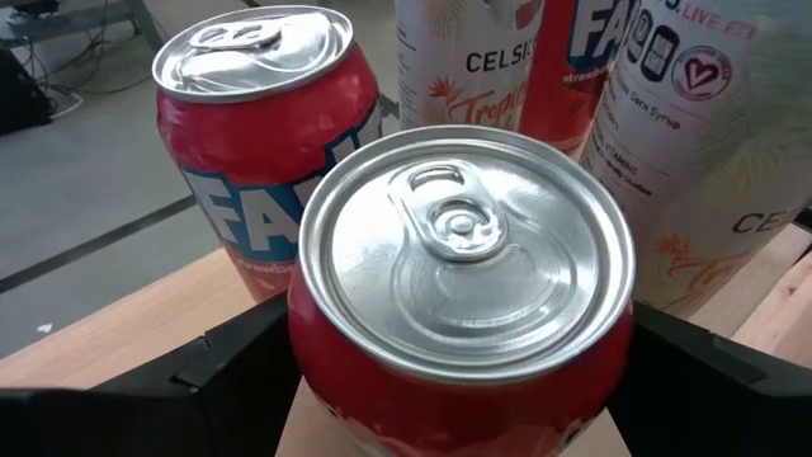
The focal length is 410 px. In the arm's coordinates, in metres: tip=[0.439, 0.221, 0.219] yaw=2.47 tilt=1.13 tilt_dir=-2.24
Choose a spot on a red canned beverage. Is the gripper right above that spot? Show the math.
Red canned beverage: at (462, 254)
Going straight down, the gripper lands at: (446, 303)
Offset right in the image ~ -0.001 m
Offset up in the image ~ -0.020 m, ignoring height (the point only appears above the landing spot because of the viewpoint)
Image right, in the arm's axes = (cos(yaw), sin(yaw)) = (cos(2.47), sin(2.47)) = (-0.783, 0.622)
Image up, in the arm's axes = (-sin(yaw), cos(yaw)) = (-0.622, -0.783)
Move = offset right * image right + offset up * image up = -0.001 * (-0.783, 0.622) + (-0.020) * (-0.622, -0.783) = (0.013, 0.015) m
Target = tip + move = (0.439, 0.221) + (0.013, 0.015) = (0.452, 0.236) m
Distance to move = sqrt(0.013**2 + 0.015**2) = 0.01985 m
Lined up (within 0.02 m)? 0.01985 < 0.02, so yes
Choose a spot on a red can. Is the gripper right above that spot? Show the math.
Red can: at (255, 114)
Going straight down, the gripper lands at: (446, 303)
Offset right in the image ~ -0.047 m
Offset up in the image ~ 0.027 m
Image right, in the arm's axes = (cos(yaw), sin(yaw)) = (cos(2.47), sin(2.47)) = (-0.783, 0.622)
Image up, in the arm's axes = (-sin(yaw), cos(yaw)) = (-0.622, -0.783)
Move = offset right * image right + offset up * image up = -0.047 * (-0.783, 0.622) + 0.027 * (-0.622, -0.783) = (0.020, -0.050) m
Target = tip + move = (0.439, 0.221) + (0.020, -0.050) = (0.459, 0.171) m
Distance to move = sqrt(0.020**2 + (-0.050)**2) = 0.054 m
Lined up (within 0.02 m)? 0.054 >= 0.02, so no
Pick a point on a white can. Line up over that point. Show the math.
White can: at (468, 64)
Going straight down, the gripper lands at: (446, 303)
Offset right in the image ~ 0.012 m
Offset up in the image ~ 0.085 m
Image right, in the arm's axes = (cos(yaw), sin(yaw)) = (cos(2.47), sin(2.47)) = (-0.783, 0.622)
Image up, in the arm's axes = (-sin(yaw), cos(yaw)) = (-0.622, -0.783)
Move = offset right * image right + offset up * image up = 0.012 * (-0.783, 0.622) + 0.085 * (-0.622, -0.783) = (-0.062, -0.059) m
Target = tip + move = (0.439, 0.221) + (-0.062, -0.059) = (0.377, 0.162) m
Distance to move = sqrt((-0.062)**2 + (-0.059)**2) = 0.086 m
Lined up to begin with (within 0.02 m)? 0.086 >= 0.02, so no
